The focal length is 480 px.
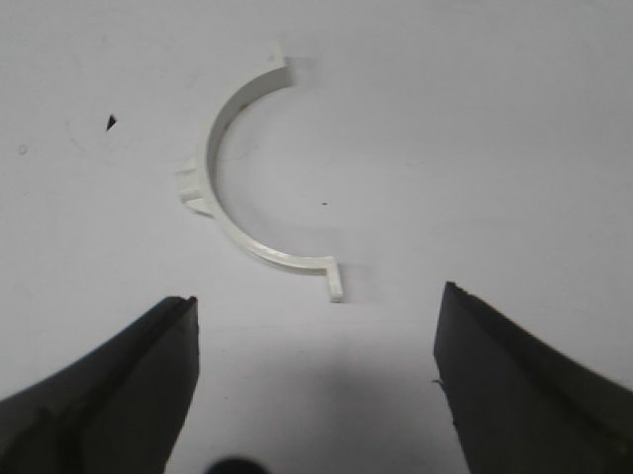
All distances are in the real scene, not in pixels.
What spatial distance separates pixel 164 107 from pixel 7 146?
9.0 centimetres

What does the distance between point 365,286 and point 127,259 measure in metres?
0.127

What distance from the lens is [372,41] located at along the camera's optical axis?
0.990ft

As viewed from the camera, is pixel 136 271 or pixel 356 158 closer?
pixel 136 271

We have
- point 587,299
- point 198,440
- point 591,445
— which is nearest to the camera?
point 591,445

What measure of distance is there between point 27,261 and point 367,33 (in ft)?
0.769

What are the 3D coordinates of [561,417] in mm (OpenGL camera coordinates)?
(36, -29, -71)

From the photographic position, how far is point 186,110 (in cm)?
28.5

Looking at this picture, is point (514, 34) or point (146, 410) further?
point (514, 34)

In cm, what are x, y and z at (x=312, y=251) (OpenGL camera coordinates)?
(-0.3, -2.0, -26.1)

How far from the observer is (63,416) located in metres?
0.068

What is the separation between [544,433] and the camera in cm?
7.5

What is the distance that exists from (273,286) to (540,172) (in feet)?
0.534

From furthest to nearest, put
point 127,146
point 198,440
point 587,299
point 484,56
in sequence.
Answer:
point 484,56 → point 127,146 → point 587,299 → point 198,440

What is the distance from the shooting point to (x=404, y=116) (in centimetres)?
28.6

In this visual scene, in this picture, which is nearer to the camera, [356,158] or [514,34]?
[356,158]

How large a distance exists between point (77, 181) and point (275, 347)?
0.469 feet

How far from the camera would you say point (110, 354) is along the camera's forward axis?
0.288ft

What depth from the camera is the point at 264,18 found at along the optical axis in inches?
12.07

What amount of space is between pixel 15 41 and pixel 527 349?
13.08 inches

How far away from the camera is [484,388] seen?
0.318 feet

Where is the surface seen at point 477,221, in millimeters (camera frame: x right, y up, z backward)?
(88, -4, -267)

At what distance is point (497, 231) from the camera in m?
0.265
